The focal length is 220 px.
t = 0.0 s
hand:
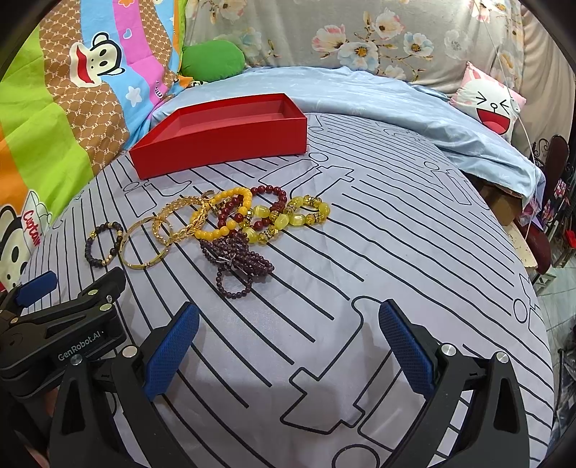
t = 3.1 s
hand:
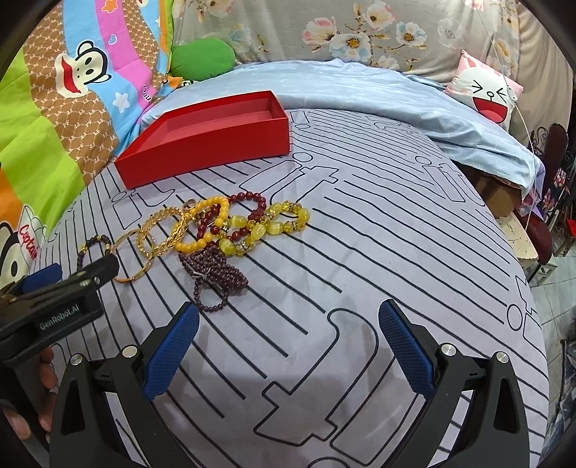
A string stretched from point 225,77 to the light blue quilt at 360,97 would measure 64.5 cm.
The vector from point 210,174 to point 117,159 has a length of 14.8 cm.
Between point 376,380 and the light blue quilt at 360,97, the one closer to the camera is point 376,380.
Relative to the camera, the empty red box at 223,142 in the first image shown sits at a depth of 24.7 cm.
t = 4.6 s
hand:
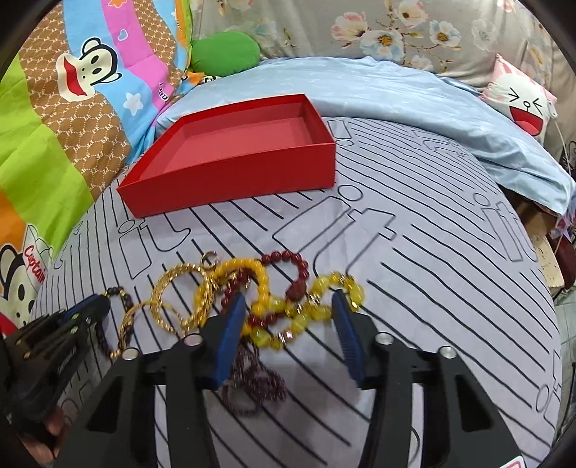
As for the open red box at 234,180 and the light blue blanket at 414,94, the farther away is the light blue blanket.
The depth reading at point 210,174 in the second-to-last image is 25.3 cm.
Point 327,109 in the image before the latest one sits 41.6 cm from the camera.
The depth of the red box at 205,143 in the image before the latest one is 23.6 cm.
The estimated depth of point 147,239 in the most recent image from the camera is 20.5 cm.
